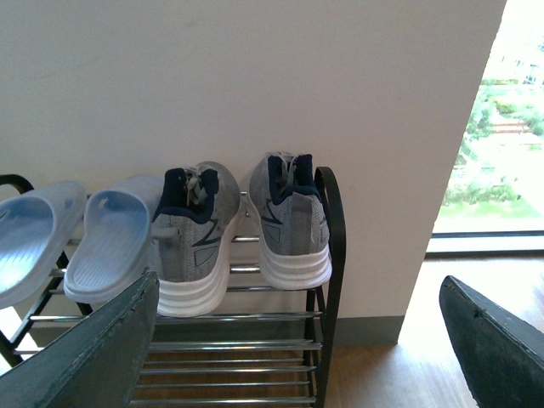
Query: quick check: the point at (x=11, y=279) or the point at (x=73, y=200) closer to cam? Return JSON.
Result: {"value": "point at (x=11, y=279)"}
Query: Given 20cm, is the point at (x=452, y=32) nearer the camera than that? Return JSON.
Result: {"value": false}
Query: How far back from the lens is the point at (x=450, y=53) in centimeters? Return JSON.
Result: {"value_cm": 47.1}
Query: Of the two, the point at (x=430, y=127) and the point at (x=430, y=29), which is closest to the camera? Return JSON.
Result: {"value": "point at (x=430, y=29)"}
Query: Estimate the true distance between the point at (x=452, y=32) and the point at (x=450, y=53). Report lengths in centimeters. Return JSON.
Result: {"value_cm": 2.6}
Query: For this image, determine the depth of the point at (x=305, y=79). Report lengths in centimeters. Return JSON.
Result: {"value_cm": 48.0}
Query: Based on this photo, what's the distance between the point at (x=11, y=279) and the point at (x=305, y=79) in centimeters? Return JSON.
Result: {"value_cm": 43.0}
